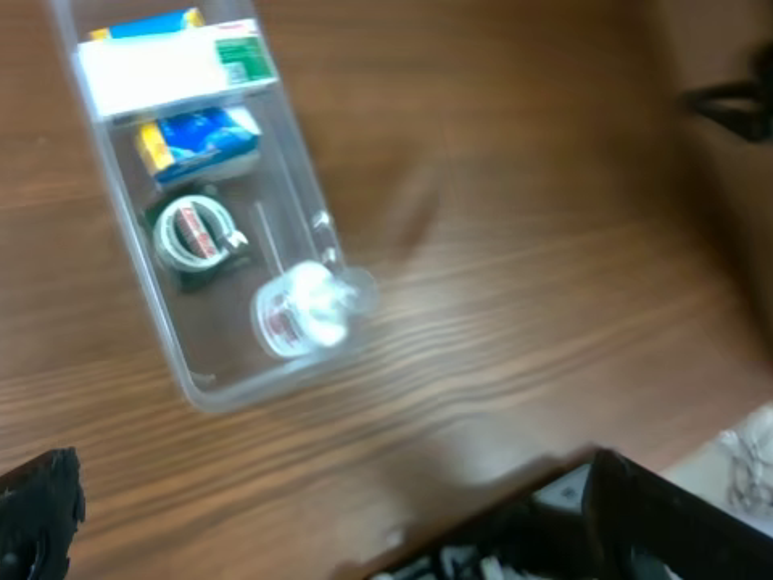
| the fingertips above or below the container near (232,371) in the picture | below |
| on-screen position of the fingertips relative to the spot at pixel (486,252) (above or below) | below |
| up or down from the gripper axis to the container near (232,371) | down |
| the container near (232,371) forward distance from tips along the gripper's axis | 27.6cm |
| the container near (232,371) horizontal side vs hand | left |
